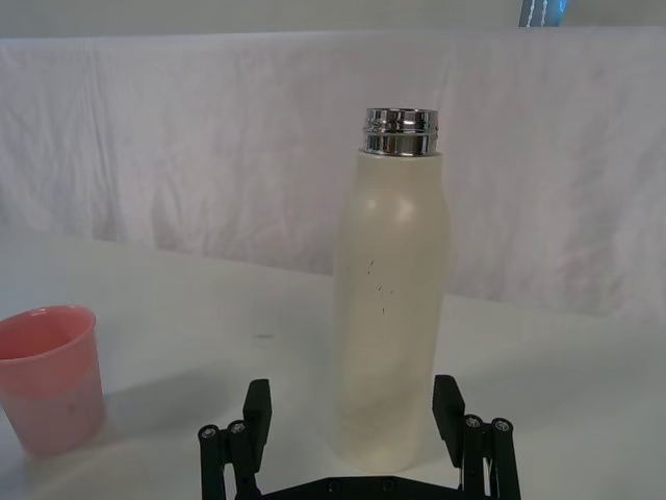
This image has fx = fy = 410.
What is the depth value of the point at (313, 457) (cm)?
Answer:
27.9 cm
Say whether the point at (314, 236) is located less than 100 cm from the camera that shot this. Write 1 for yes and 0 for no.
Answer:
1
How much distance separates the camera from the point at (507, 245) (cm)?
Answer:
53.0 cm
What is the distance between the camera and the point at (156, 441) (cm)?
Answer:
29.0 cm
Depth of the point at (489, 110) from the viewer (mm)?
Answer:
484 mm
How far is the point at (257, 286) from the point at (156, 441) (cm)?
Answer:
25.3 cm
